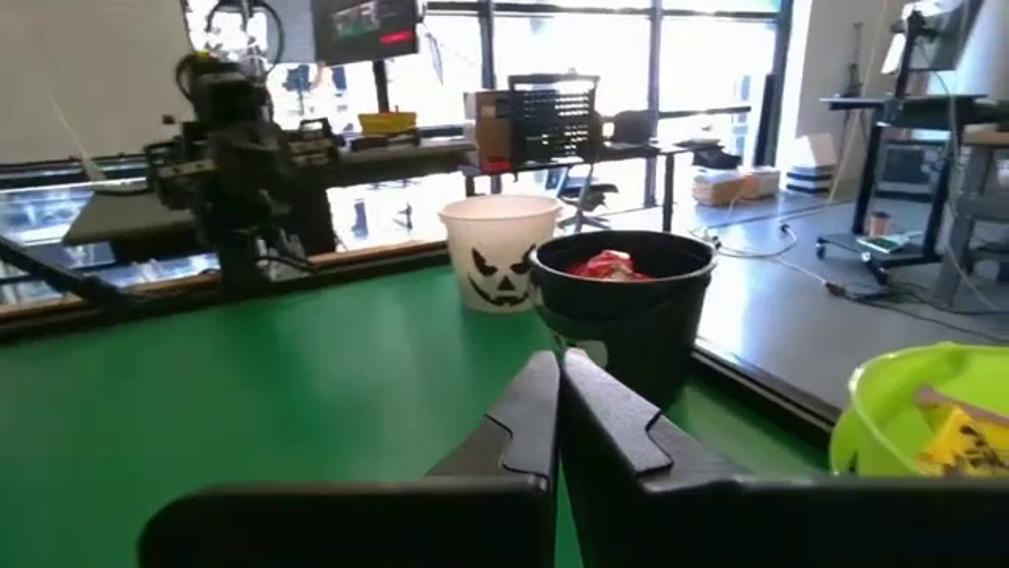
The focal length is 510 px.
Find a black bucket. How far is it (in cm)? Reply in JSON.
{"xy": [628, 321], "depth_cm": 35.8}
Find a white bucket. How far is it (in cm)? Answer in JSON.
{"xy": [498, 226], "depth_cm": 55.9}
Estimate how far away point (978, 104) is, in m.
2.505
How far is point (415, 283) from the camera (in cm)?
72.2
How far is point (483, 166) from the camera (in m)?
2.414
